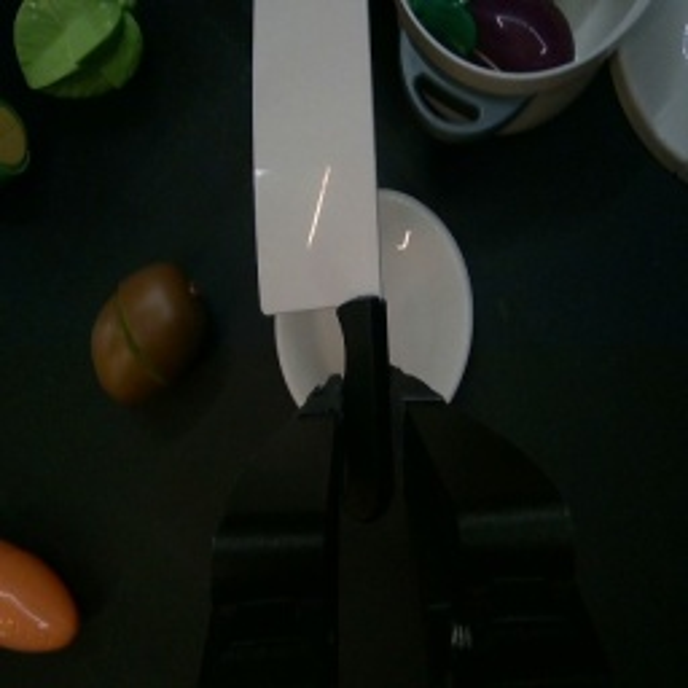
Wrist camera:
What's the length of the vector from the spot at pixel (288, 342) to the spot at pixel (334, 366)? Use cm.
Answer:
2.6
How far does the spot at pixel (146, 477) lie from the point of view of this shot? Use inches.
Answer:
9.7
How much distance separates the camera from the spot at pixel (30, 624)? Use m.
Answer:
0.226
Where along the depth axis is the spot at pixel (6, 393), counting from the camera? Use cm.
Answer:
27.0
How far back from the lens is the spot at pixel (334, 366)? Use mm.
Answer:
227
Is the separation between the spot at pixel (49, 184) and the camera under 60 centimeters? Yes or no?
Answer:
yes
